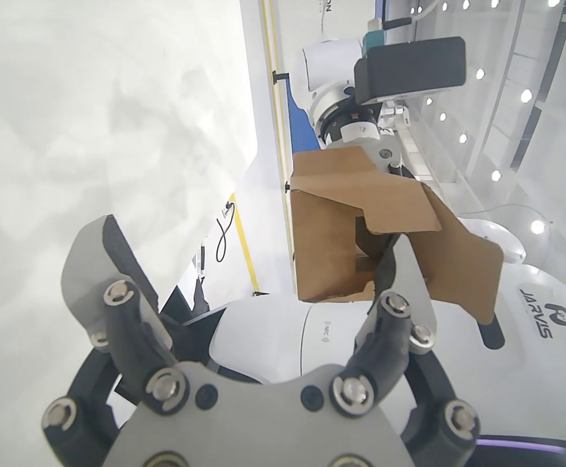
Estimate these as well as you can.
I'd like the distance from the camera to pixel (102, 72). About 22.5 cm.
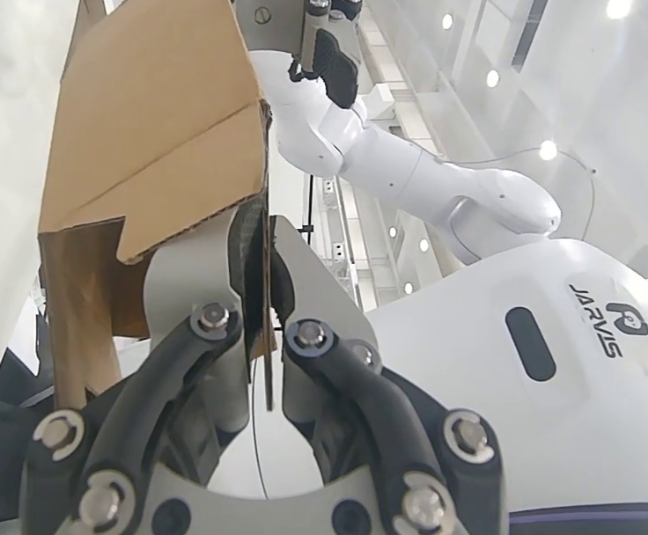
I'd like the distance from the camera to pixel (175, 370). About 7.9 cm.
